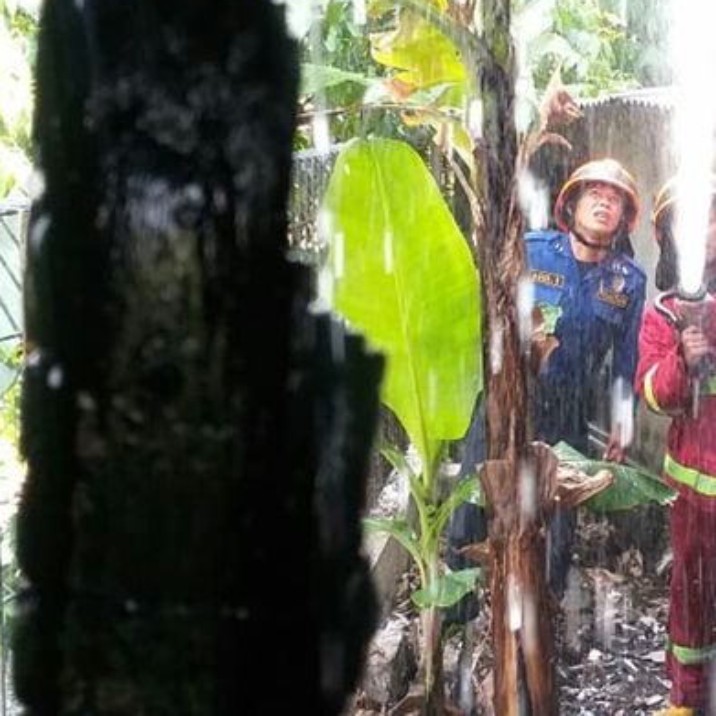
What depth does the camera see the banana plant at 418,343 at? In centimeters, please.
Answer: It's about 498.1 cm away.
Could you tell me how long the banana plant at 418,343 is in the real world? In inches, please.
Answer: close to 57.8 in
